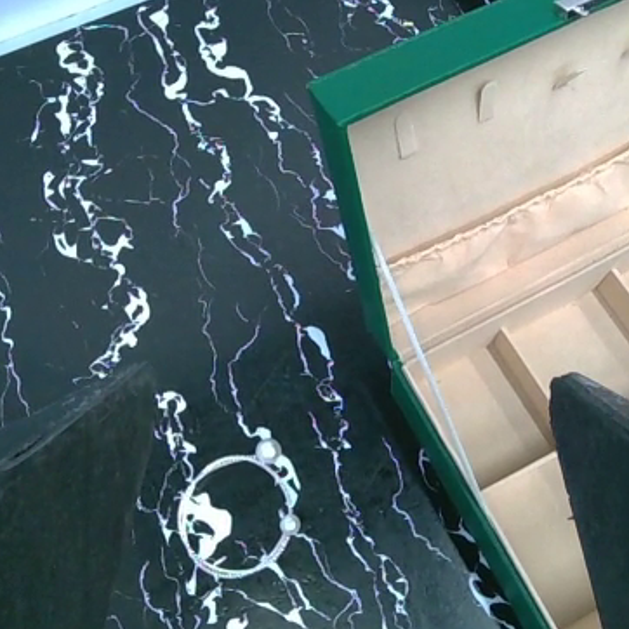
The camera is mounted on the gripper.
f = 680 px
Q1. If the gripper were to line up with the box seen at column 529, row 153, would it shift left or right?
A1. Right.

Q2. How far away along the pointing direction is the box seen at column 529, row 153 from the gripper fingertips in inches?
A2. 7.5 in.

